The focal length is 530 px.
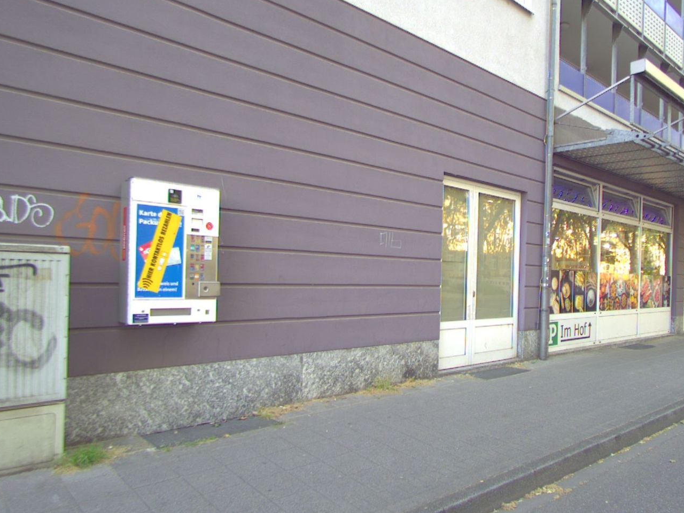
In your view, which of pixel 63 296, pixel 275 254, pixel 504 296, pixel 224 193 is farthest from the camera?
pixel 504 296

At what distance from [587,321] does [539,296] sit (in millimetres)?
1913

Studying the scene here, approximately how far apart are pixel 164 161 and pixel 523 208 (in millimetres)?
5392

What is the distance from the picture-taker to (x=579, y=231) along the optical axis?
21.1 m

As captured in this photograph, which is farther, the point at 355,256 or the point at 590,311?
the point at 590,311

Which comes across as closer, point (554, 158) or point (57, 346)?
point (57, 346)

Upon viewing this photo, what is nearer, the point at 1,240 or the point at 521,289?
the point at 1,240

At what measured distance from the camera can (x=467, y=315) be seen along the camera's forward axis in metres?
6.97

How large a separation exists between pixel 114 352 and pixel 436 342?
369 cm

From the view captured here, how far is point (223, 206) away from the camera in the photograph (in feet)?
15.2

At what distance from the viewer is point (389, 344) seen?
593 centimetres

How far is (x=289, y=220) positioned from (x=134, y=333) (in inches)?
66.2

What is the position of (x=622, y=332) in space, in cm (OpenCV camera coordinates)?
(560, 145, 1014)

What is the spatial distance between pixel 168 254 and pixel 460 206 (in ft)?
13.5

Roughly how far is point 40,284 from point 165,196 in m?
1.02

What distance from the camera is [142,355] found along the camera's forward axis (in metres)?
4.19

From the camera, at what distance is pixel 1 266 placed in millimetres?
3356

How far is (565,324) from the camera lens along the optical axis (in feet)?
28.4

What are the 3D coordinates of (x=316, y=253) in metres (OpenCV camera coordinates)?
(-0.24, -0.02, 5.26)

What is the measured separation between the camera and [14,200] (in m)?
3.72

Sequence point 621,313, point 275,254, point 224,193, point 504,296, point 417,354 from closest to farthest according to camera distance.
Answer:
1. point 224,193
2. point 275,254
3. point 417,354
4. point 504,296
5. point 621,313

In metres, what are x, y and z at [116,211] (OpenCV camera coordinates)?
(-1.67, -0.32, 4.11)

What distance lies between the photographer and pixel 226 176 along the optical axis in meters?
4.67
